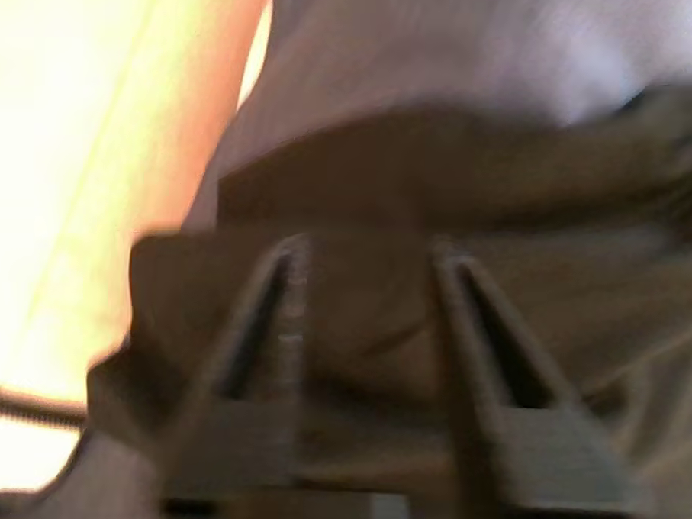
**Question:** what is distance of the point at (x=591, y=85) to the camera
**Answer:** 15.5 centimeters

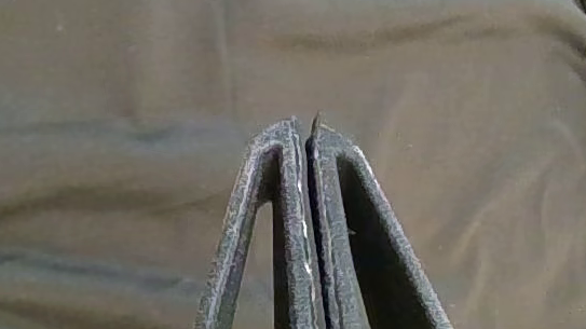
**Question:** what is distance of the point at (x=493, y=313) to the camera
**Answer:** 29.2 centimeters

